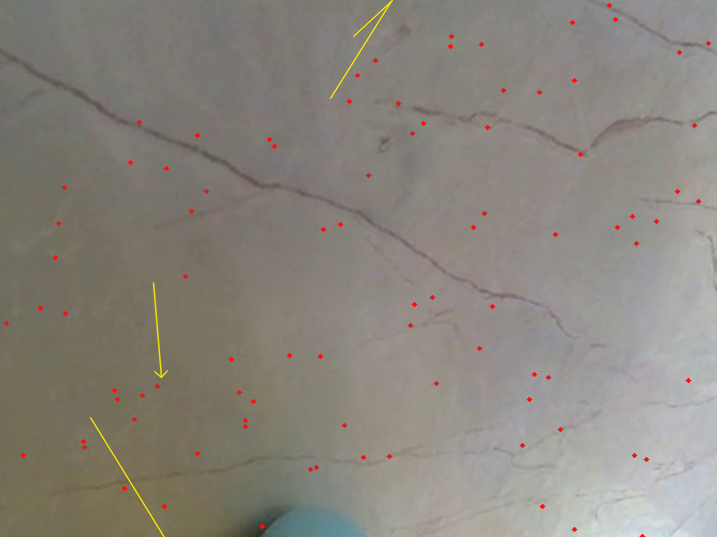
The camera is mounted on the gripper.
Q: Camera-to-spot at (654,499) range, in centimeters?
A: The distance from the camera to the spot at (654,499) is 16.8 centimeters.
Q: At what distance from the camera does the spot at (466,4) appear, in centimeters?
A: The distance from the camera to the spot at (466,4) is 7.7 centimeters.
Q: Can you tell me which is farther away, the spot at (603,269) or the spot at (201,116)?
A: Comparing the spot at (201,116) and the spot at (603,269), the more distant object is the spot at (603,269).
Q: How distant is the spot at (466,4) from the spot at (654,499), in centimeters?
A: The spot at (654,499) and the spot at (466,4) sit about 13.1 centimeters from each other.
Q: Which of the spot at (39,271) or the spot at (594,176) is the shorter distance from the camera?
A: In the depth comparison of the spot at (39,271) and the spot at (594,176), the closer one is the spot at (39,271).
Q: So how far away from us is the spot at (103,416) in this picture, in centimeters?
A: The spot at (103,416) appears at a camera distance of 7.0 centimeters.
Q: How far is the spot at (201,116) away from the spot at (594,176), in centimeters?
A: From the spot at (201,116) to the spot at (594,176) it is 5.9 centimeters.
